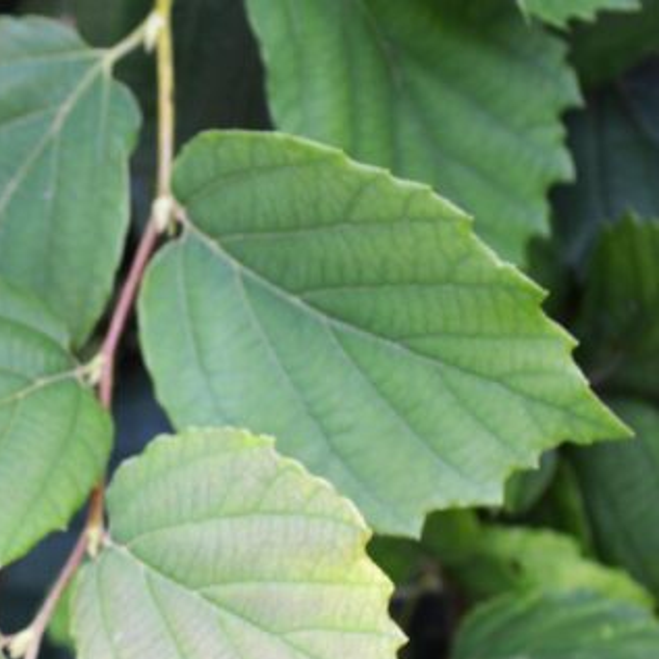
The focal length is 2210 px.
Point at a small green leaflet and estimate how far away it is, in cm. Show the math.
Position in the image: (356, 331)
Edges: (177, 194), (622, 435)
Span in the image = sqrt((622 - 177)**2 + (435 - 194)**2) = 506 px
Real span ~ 8.0 cm
Distance = focal length * real span / span in the image = 2210 * 8.0 / 506 = 34.9 cm
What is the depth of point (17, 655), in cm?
35.0
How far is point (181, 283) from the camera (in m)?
0.372
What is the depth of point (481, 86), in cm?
39.3
